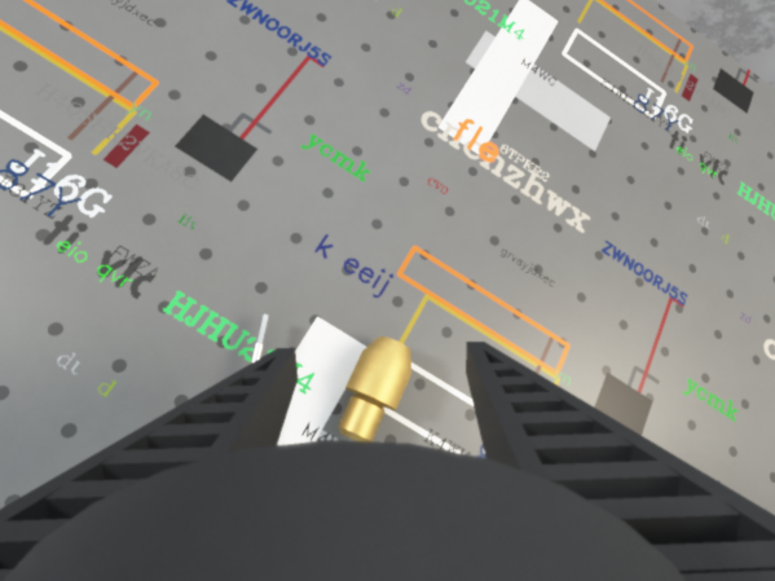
**Question:** In which direction and by how much should the end effector translate sideways to align with the spot at pixel 60,312, in cm?
**Answer:** 10.4 cm to the left.

**Question:** In gripper coordinates, how is the plug offset from the fingertips, in cm?
**Answer:** 0.4 cm to the left / 2.9 cm down / 4.0 cm forward.

**Question:** How far above or below the gripper's pointing line is the spot at pixel 18,404 in the wrist camera image, in cm?
**Answer:** 2.9 cm down.

**Question:** Horizontal alignment with the spot at pixel 677,185 requires moving which way, left or right?
**Answer:** Right.

**Question:** For the gripper to line up with the spot at pixel 677,185, what vertical move in the gripper's own frame is needed, in cm?
**Answer:** 2.5 cm up.

**Question:** Moving forward 6.6 cm along where it's aimed, does the hand stay short of the spot at pixel 677,185? Answer yes or no.
**Answer:** Yes.

**Question:** Figure out whether the spot at pixel 18,404 lies left or right of the hand.
**Answer:** Left.

**Question:** i need the depth for the spot at pixel 18,404
Use cm.
**Answer:** 14.7 cm.

